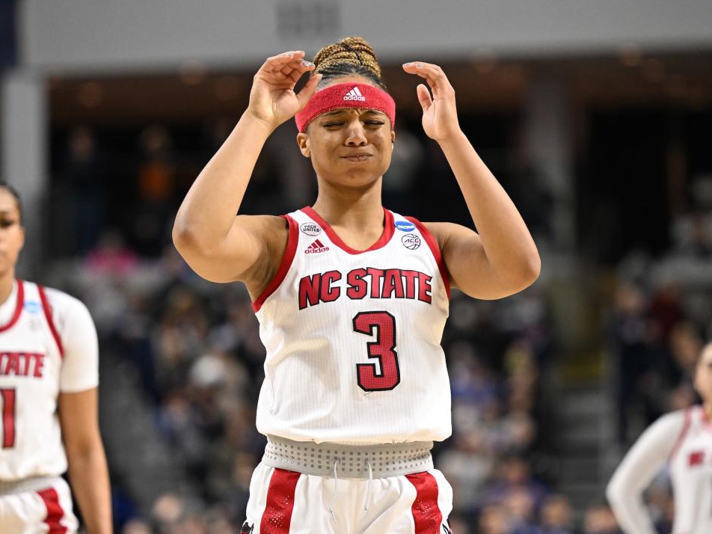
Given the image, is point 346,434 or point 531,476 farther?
point 531,476

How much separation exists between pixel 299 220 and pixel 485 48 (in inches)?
1201

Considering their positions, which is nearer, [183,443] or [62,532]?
[62,532]

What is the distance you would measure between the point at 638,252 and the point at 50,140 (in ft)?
51.1

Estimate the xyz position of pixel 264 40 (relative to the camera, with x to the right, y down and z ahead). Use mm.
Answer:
(-1334, -3295, 39725)

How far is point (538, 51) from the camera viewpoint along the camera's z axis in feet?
129

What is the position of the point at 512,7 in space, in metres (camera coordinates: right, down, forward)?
(2.22, -3.69, 38.75)

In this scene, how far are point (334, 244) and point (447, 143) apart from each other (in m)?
0.60

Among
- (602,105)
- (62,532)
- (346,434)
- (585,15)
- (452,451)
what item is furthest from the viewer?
(602,105)

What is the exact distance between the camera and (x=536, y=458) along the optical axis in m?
31.3

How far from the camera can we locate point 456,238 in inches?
353

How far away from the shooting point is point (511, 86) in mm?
46851

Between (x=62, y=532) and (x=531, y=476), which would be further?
(x=531, y=476)

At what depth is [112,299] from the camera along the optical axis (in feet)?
115

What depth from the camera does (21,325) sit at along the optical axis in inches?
456

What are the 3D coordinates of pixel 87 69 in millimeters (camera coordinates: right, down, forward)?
(-4018, -2956, 40738)

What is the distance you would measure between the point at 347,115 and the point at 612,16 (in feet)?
98.6

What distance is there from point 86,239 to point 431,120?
29.0 meters

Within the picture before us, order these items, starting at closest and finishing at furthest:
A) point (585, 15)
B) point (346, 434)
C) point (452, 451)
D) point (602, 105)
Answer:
point (346, 434) → point (452, 451) → point (585, 15) → point (602, 105)

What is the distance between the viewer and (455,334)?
3373 cm

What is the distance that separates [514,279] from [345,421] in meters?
0.68

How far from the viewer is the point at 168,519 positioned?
27093 millimetres

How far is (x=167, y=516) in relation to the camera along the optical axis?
27155 millimetres
